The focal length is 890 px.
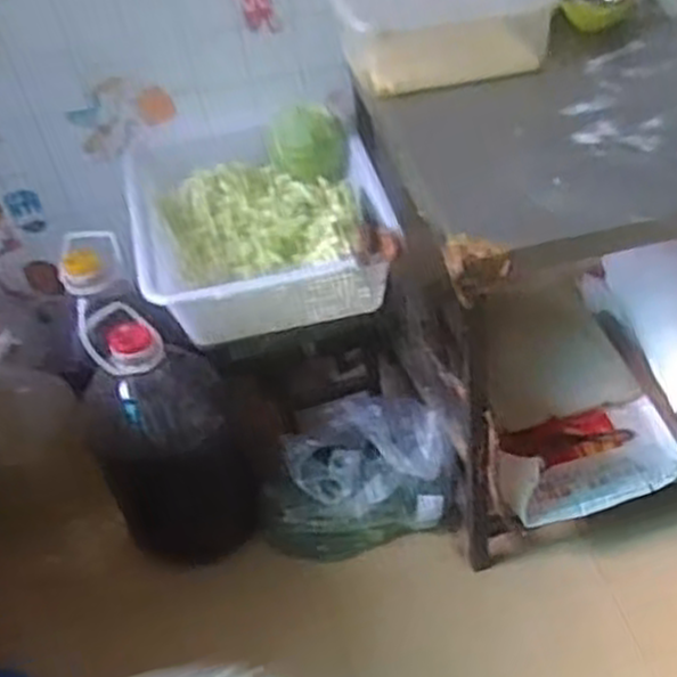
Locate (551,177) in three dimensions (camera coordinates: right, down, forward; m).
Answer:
(0.334, -0.242, 1.416)

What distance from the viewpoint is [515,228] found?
1344 mm

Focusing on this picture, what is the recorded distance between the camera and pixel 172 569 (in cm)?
180.6

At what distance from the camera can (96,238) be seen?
1.870 meters

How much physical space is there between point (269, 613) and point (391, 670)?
0.284m

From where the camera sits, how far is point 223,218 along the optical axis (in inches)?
71.25

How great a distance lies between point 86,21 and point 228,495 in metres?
0.885

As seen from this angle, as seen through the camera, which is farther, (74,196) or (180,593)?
(74,196)

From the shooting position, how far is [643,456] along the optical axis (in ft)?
5.691

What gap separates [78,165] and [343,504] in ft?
2.768

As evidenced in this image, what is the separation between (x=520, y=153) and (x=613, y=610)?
0.924 meters

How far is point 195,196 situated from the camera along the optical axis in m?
1.817

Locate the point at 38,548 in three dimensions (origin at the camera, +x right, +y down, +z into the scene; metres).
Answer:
(-0.578, 0.420, 1.794)

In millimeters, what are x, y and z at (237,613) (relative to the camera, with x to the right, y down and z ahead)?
(-208, 571, 1811)

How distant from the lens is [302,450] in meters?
1.772

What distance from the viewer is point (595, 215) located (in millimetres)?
1337

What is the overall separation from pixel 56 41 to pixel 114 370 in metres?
0.611

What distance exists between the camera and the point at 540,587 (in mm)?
1768

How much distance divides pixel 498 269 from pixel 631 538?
0.888m
